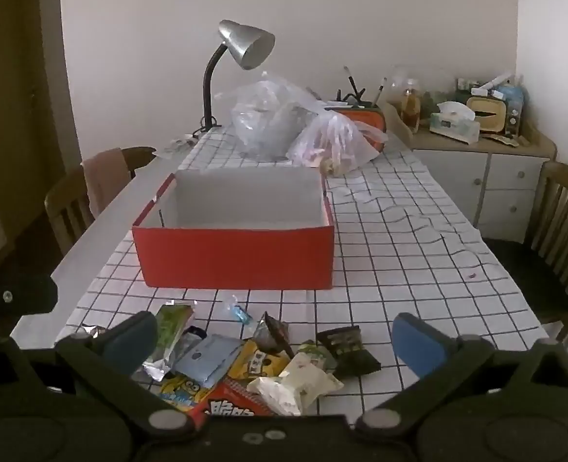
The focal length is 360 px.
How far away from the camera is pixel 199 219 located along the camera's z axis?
2.301 feet

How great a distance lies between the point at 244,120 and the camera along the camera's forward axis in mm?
975

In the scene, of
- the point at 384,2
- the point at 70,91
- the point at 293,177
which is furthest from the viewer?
the point at 70,91

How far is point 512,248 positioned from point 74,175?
59.73 inches

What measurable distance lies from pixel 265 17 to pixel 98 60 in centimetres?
68.7

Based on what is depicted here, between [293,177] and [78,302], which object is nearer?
[78,302]

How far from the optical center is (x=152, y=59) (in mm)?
1220

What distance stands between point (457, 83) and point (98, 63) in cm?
144.0

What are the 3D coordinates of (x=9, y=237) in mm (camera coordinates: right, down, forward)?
(-1940, 45, 2029)

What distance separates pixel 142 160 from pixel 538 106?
1499 millimetres

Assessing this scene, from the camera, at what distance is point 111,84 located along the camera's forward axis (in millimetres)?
1257

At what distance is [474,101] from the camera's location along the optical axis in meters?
1.132

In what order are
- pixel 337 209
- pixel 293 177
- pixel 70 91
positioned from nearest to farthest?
pixel 293 177 → pixel 337 209 → pixel 70 91

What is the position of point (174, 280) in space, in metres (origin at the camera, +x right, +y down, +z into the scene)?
(-0.163, 0.074, 0.522)

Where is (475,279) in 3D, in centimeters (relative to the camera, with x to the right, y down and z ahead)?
(30.9, 7.7, 52.3)

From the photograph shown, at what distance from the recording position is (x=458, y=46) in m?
1.181

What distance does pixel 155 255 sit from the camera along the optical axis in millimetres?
497

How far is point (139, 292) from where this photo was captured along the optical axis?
1.713 ft

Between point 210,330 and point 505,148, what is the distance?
1152 millimetres

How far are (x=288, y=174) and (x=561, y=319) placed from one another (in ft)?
3.239

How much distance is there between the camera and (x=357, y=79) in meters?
1.264

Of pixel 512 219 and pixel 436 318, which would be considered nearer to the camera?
pixel 436 318

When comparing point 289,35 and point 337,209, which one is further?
point 289,35
